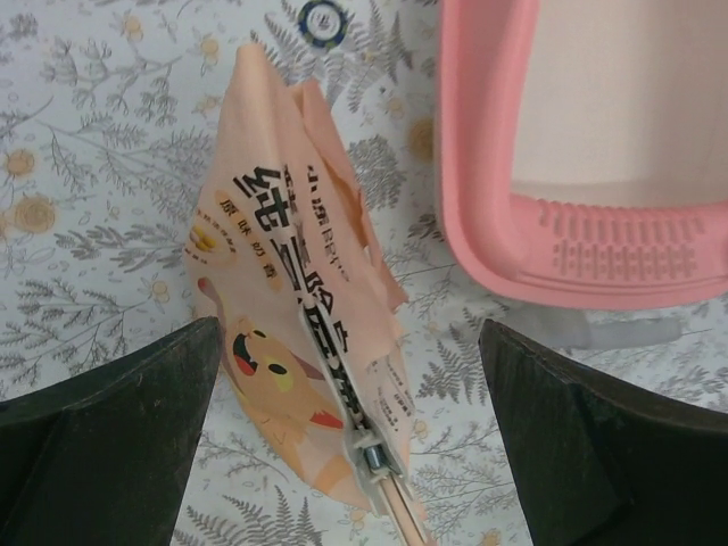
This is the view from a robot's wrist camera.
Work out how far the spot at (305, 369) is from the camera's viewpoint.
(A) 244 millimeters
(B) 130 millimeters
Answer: (A) 244 millimeters
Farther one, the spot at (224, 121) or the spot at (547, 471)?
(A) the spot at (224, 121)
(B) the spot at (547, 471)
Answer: (A) the spot at (224, 121)
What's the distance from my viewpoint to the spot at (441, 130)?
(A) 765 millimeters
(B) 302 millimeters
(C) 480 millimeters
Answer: (B) 302 millimeters
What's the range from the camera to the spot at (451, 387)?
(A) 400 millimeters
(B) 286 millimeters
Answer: (A) 400 millimeters
